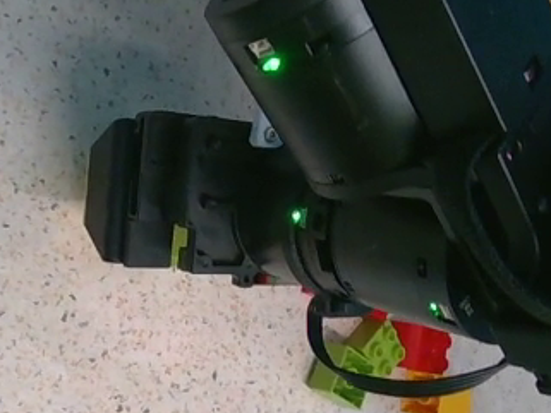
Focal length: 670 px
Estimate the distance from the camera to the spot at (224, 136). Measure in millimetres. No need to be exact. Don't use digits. Two hundred fifty-nine millimetres
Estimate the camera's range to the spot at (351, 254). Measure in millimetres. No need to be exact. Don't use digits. Two hundred twelve millimetres
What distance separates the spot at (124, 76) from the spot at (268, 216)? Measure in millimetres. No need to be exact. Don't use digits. One hundred forty-one millimetres
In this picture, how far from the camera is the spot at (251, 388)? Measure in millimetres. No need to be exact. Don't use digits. Three hundred ninety-two millimetres
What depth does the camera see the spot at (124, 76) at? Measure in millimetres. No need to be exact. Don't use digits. Three hundred forty-three millimetres
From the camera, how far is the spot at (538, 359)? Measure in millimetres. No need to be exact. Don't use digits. One hundred sixty-four millimetres
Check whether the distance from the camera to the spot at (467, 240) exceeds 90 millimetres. Yes
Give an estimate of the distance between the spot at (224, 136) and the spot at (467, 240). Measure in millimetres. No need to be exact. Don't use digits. One hundred seventeen millimetres
